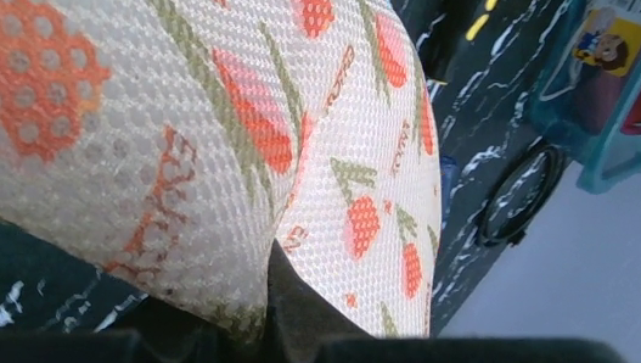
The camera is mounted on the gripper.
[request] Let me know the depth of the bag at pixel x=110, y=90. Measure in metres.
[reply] about 0.078 m
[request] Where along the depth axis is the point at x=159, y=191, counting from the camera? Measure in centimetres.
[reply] about 8.2 cm
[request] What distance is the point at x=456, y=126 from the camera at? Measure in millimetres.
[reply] about 459 mm
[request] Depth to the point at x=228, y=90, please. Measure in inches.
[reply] about 4.0 in
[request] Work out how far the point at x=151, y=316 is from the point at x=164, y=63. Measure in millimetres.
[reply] about 42 mm
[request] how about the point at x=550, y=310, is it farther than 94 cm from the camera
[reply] no
